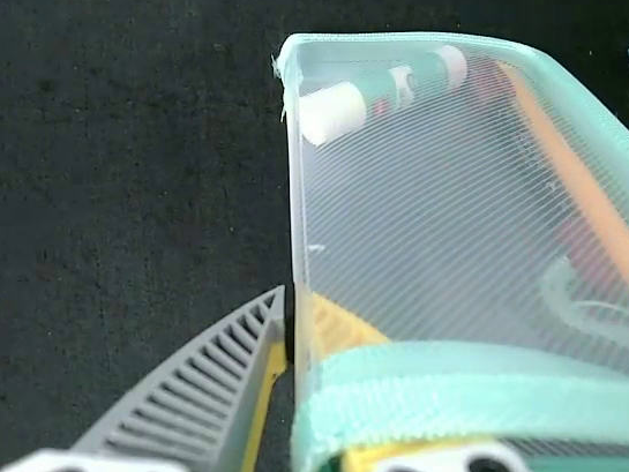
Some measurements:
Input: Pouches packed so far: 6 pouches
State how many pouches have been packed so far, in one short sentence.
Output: So far, 6 pouches have been packed.
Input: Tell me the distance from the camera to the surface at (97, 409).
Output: 29.7cm, roughly.
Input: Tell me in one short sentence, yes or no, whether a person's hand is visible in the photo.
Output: No, there is no person's hand visible.
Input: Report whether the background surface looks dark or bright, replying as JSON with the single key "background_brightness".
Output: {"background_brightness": "dark"}
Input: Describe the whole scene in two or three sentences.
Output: A translucent mesh pouch with mint-green trim lies on a black surface, with a glue-stick-like tube and a long orange item showing through it. Grey and yellow gripper fingers reach in from the bottom, one of them partly seen through the pouch.
